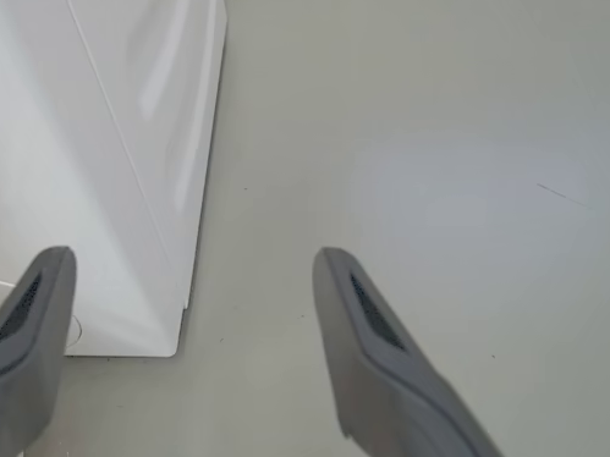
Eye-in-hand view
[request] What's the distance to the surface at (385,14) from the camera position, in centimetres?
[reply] 61.9
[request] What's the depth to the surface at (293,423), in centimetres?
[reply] 38.7
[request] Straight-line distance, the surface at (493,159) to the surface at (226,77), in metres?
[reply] 0.254
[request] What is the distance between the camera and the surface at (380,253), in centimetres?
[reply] 45.4
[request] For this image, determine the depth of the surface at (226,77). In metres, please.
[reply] 0.587
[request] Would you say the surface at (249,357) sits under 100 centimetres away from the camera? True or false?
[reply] True
